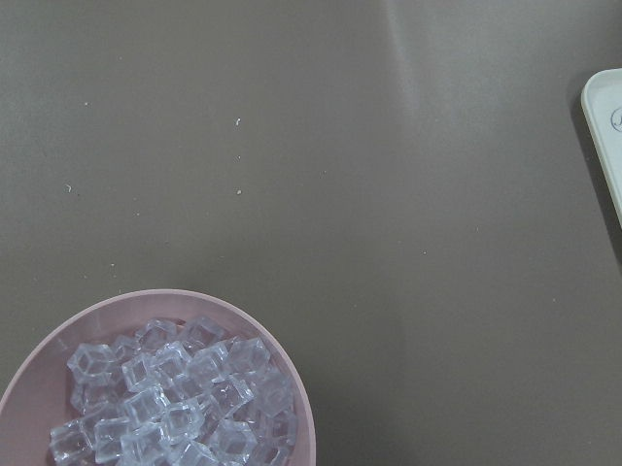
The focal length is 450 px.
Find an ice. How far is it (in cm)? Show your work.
Position in the image: (182, 419)
Edge pixels: (163, 426), (202, 416)
Size in the image = sqrt((202 - 163)^2 + (426 - 416)^2) = 40 px
Actual size: about 2.6 cm
Distance = focal length * actual size / size in the image = 450 * 2.6 / 40 = 29.2 cm
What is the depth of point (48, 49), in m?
0.446
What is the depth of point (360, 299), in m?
0.393
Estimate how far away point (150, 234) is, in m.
0.402
